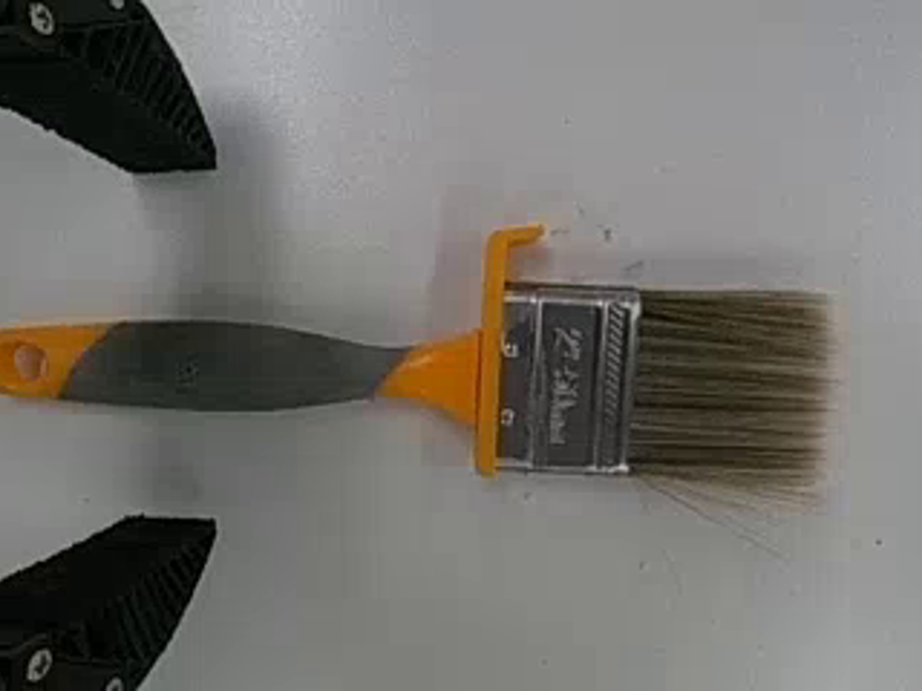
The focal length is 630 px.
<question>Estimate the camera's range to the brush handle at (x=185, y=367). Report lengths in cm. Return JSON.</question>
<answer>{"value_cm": 16.1}</answer>
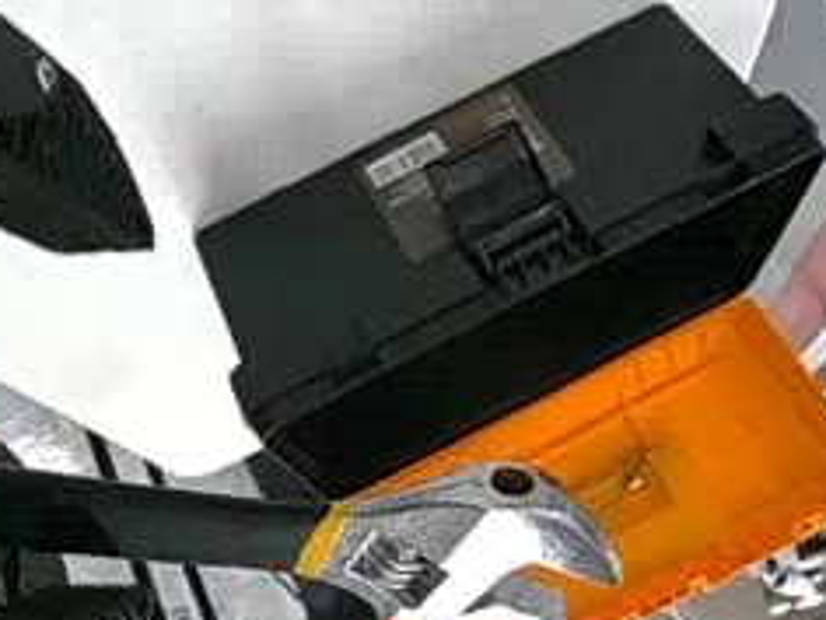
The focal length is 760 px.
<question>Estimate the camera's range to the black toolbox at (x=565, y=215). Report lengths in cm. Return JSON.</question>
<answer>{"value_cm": 41.2}</answer>
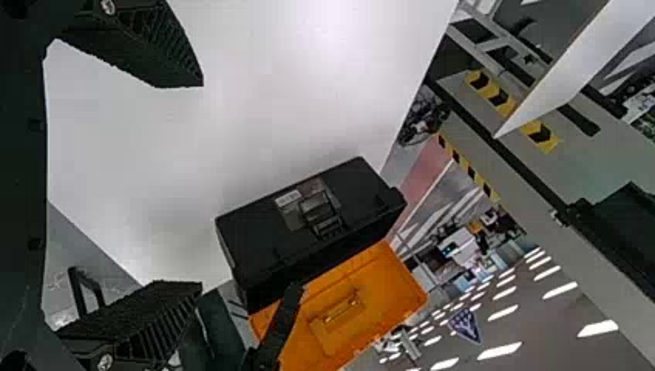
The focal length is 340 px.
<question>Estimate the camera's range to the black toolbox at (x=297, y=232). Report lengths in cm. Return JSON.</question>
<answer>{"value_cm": 59.0}</answer>
